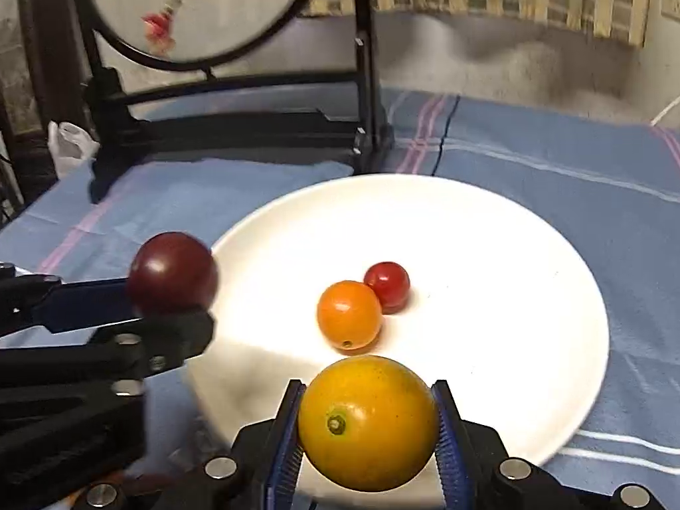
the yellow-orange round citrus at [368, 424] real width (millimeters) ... 33
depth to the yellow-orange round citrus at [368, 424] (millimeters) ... 87
